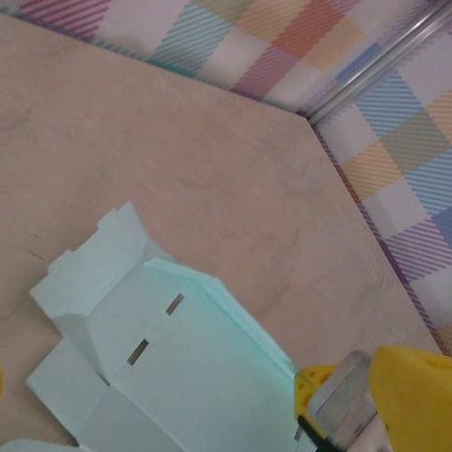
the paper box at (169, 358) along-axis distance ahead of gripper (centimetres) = 13.7
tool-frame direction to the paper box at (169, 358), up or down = down
